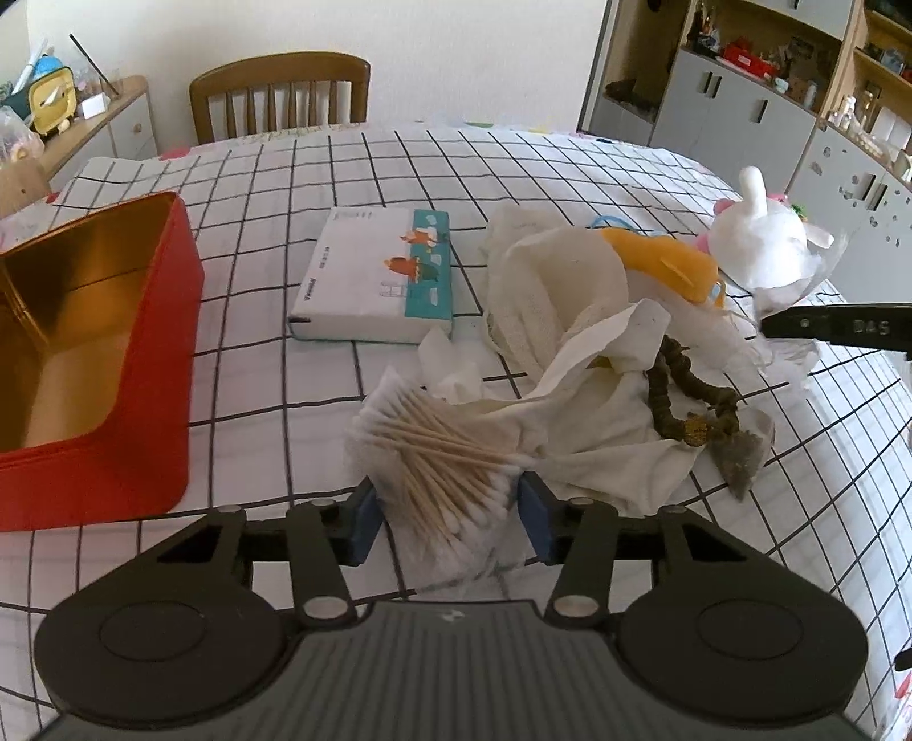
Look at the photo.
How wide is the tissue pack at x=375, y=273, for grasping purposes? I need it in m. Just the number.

0.082

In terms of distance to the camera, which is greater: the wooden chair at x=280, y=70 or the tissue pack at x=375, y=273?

wooden chair

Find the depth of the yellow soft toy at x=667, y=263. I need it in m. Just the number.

0.250

